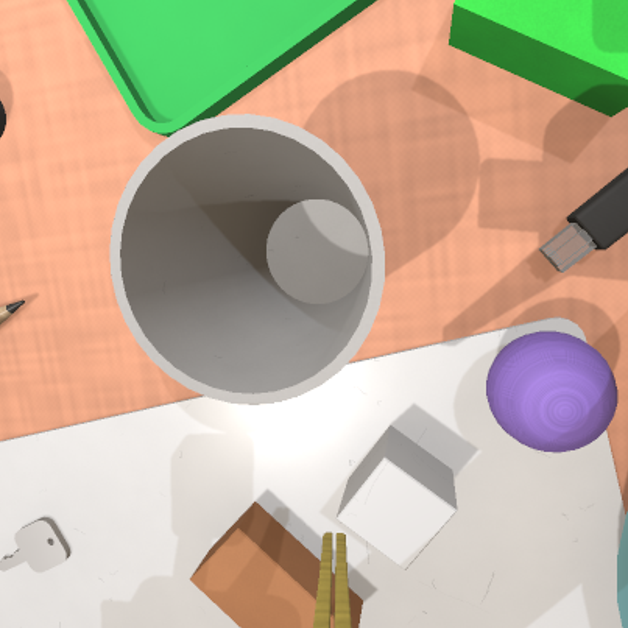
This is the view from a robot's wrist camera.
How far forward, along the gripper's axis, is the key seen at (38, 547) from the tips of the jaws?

12.3 cm

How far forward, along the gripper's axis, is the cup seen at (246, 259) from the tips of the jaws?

7.8 cm

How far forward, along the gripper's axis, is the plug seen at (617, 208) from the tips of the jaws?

6.3 cm

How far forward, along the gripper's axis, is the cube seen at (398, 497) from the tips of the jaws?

6.0 cm

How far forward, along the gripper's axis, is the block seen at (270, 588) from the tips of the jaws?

8.1 cm

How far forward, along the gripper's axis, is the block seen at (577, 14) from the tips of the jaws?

4.3 cm

